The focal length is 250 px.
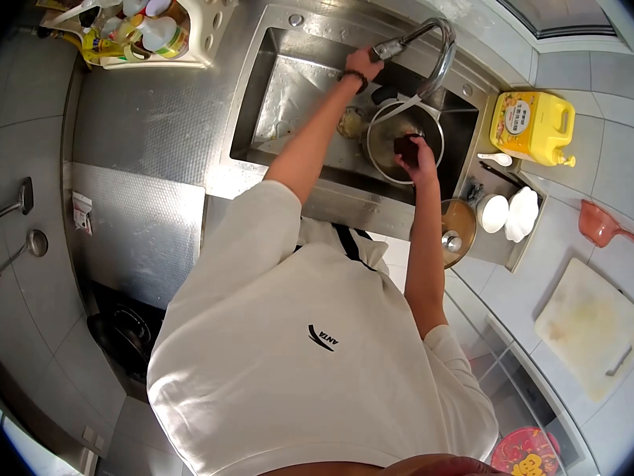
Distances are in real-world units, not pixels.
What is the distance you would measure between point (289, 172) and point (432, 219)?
0.302 meters

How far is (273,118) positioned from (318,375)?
2.315 feet

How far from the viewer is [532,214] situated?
2.080 ft

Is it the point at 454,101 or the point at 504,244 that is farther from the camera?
the point at 504,244

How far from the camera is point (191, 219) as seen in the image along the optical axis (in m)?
0.608

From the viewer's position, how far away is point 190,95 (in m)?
0.467

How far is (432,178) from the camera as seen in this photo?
0.477 m

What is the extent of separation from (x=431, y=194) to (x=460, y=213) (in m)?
0.281

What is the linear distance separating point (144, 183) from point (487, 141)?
3.310 ft

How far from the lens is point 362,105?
71.4 cm

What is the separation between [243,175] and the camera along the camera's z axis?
57.8cm

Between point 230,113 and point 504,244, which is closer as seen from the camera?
point 230,113

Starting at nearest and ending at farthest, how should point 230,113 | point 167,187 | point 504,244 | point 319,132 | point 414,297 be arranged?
1. point 319,132
2. point 414,297
3. point 230,113
4. point 167,187
5. point 504,244

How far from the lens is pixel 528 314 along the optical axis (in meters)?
0.616

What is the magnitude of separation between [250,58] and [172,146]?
11.66 inches

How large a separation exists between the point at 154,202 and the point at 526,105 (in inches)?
41.31

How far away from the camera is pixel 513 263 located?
73.9cm

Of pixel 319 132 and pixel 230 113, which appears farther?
pixel 230 113

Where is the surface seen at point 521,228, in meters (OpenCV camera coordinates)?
(0.746, -0.029, 0.663)

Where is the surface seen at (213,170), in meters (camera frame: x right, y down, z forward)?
(-0.262, -0.168, 0.561)

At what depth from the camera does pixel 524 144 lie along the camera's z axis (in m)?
0.417

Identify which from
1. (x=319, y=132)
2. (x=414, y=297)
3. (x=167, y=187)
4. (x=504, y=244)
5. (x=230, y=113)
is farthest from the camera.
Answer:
(x=504, y=244)

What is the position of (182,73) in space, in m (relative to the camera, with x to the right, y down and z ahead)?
(-0.340, -0.406, 0.436)
